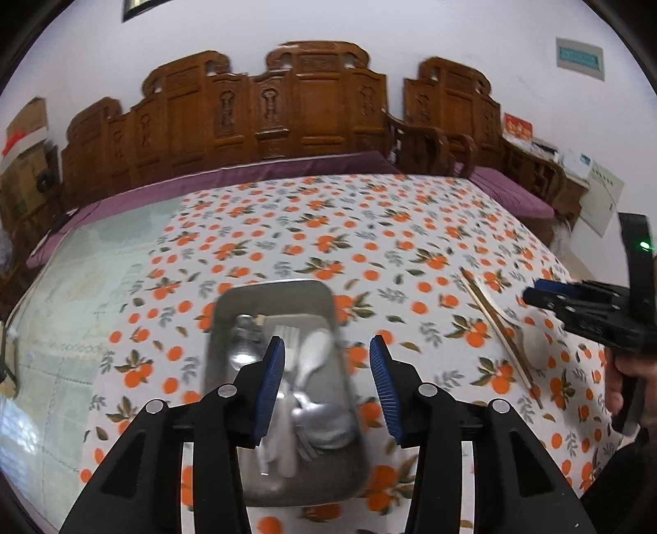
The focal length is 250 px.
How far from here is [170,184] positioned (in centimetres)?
98.2

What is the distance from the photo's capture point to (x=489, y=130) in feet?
3.70

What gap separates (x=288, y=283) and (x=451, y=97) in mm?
1496

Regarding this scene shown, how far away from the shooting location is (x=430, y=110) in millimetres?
1085

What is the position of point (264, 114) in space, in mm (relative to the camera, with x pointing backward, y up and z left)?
(-1020, 808, 311)

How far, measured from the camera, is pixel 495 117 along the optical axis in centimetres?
108.5

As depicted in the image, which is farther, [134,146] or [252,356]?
[134,146]

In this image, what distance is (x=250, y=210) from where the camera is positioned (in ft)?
1.62

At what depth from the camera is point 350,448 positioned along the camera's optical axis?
185 mm

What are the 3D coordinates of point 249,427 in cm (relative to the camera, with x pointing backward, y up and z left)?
(-6.6, -4.6, 2.4)

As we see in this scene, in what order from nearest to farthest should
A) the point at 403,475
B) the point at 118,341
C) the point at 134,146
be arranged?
1. the point at 403,475
2. the point at 118,341
3. the point at 134,146

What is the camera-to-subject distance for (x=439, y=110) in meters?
1.08

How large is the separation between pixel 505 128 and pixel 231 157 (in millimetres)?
1681

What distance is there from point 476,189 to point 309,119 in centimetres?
86.2

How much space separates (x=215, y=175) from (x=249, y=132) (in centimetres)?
28.1

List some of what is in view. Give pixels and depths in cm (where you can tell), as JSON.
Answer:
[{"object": "metal spoon", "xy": [242, 349], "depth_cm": 23.4}, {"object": "fork", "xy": [288, 341]}, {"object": "white spoon", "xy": [314, 353], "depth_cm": 24.2}]

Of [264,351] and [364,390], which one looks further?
[264,351]

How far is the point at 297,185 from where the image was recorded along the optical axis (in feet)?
1.93
